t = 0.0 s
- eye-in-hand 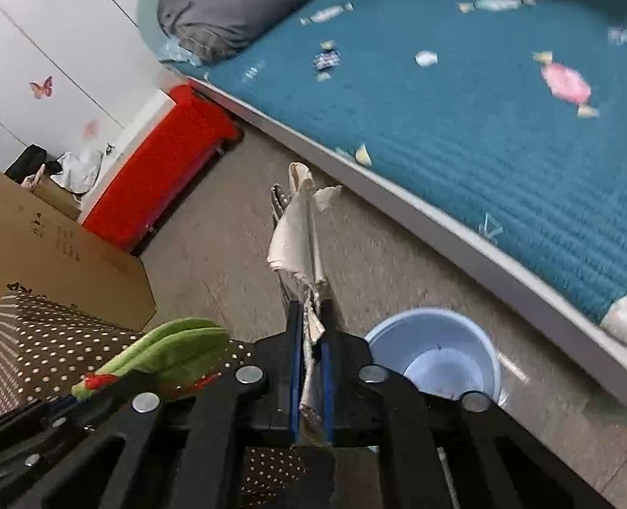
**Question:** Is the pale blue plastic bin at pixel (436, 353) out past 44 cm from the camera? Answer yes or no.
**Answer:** Yes.

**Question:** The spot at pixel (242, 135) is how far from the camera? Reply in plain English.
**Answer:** That's 147.4 cm.

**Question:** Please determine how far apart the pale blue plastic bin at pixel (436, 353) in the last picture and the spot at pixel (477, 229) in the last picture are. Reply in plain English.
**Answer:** About 41.1 cm.

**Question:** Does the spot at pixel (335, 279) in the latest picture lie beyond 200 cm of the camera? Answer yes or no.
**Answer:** No.

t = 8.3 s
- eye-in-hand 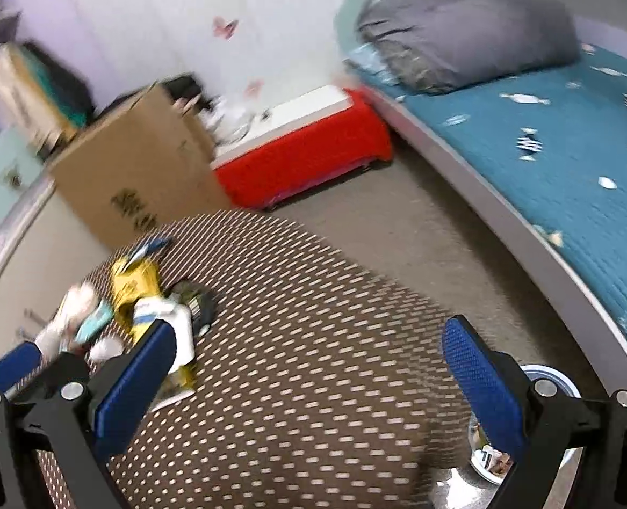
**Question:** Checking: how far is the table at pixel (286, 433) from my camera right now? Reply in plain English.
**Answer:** Approximately 20.9 cm.

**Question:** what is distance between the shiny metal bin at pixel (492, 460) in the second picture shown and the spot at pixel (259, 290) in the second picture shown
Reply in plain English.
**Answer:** Around 71.1 cm, point to point.

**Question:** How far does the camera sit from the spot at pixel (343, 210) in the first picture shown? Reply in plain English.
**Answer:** Roughly 100.4 cm.

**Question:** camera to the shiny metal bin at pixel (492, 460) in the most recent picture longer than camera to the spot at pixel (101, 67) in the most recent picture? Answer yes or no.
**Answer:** No.

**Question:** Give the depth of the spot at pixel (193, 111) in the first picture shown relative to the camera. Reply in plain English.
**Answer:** 123.1 cm, roughly.

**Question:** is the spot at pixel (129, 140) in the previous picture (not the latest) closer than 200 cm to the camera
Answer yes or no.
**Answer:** Yes.

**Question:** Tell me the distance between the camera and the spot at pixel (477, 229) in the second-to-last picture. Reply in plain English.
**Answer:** It's about 35.4 cm away.

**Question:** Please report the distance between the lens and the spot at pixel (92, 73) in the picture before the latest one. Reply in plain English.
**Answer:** Estimated at 112.9 cm.

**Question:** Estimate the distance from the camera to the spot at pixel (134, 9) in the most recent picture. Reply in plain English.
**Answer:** About 107.1 cm.

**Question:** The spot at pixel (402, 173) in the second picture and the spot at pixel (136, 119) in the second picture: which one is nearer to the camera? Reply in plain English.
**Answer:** Closer: the spot at pixel (136, 119) in the second picture

